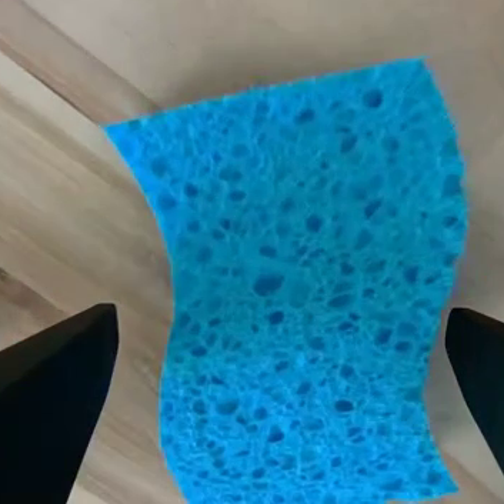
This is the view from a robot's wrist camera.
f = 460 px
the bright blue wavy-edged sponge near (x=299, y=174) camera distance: 92 mm
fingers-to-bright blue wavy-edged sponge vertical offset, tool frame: up by 38 mm
